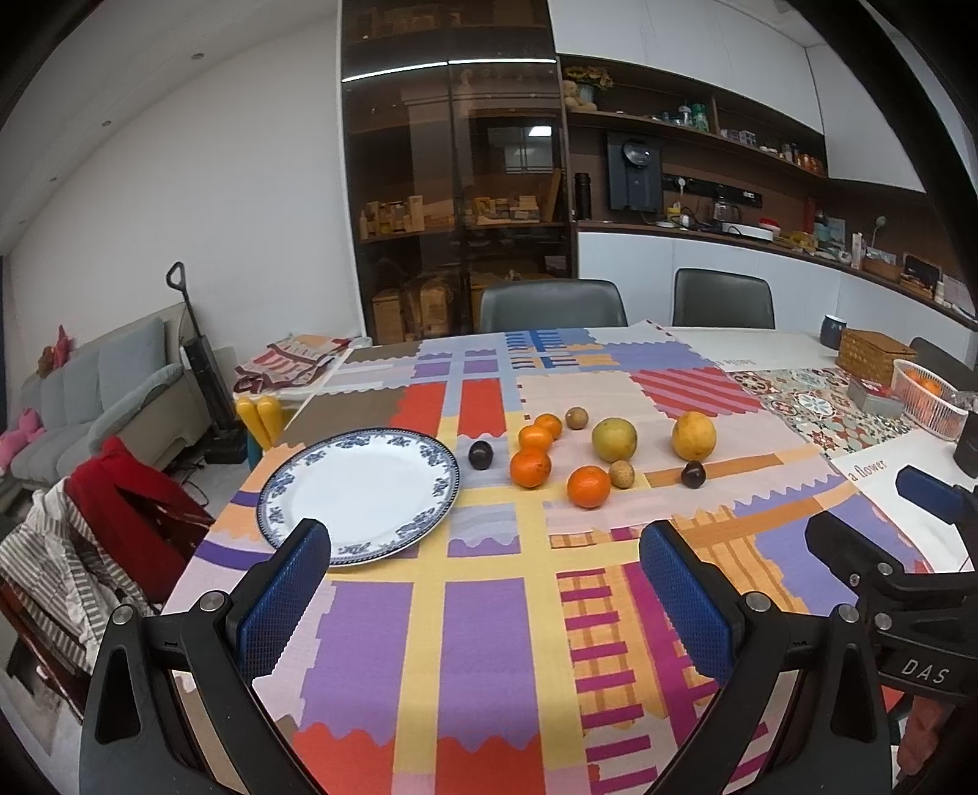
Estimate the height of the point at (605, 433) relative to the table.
roughly 39 millimeters
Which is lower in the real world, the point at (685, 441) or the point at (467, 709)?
the point at (467, 709)
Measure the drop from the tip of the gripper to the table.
roughly 153 millimeters
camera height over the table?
roughly 246 millimeters
